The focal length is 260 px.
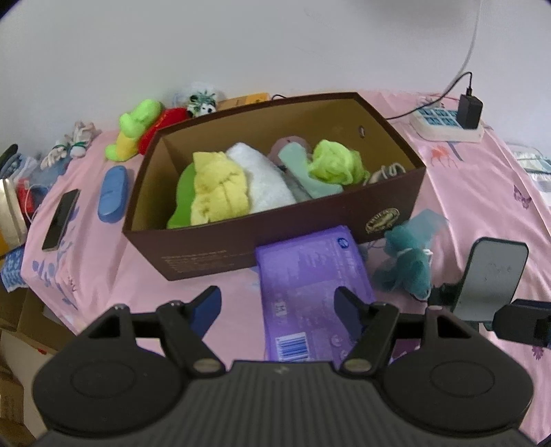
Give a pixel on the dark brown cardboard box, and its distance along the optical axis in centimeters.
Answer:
(240, 240), 24.4 centimeters

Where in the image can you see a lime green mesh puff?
(334, 161)

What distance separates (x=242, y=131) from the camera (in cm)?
38.1

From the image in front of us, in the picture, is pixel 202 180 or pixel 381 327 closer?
pixel 381 327

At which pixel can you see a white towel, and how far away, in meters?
(261, 175), 0.269 meters

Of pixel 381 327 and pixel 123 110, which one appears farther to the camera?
pixel 123 110

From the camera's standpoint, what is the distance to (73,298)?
0.359 m

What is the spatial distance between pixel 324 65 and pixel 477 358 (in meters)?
0.649

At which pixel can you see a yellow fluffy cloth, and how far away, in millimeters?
(218, 192), 240 millimeters

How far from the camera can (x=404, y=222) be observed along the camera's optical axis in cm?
28.7

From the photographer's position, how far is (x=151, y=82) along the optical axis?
0.532m

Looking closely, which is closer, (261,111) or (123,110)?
(261,111)

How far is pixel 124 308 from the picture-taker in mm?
87

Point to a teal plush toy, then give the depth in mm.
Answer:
(409, 261), 244 mm

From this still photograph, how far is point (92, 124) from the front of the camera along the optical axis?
1.943 feet

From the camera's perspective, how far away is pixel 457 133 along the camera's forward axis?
0.412m

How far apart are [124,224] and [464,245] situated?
0.415 meters

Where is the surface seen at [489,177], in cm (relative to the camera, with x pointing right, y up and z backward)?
(38.6, 9.7, -36.0)

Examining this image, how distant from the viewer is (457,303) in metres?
0.181

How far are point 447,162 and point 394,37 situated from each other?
347mm

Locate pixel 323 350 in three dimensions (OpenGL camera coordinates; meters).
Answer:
(0.031, -0.097, -0.186)

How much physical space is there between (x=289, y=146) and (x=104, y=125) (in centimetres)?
68.9
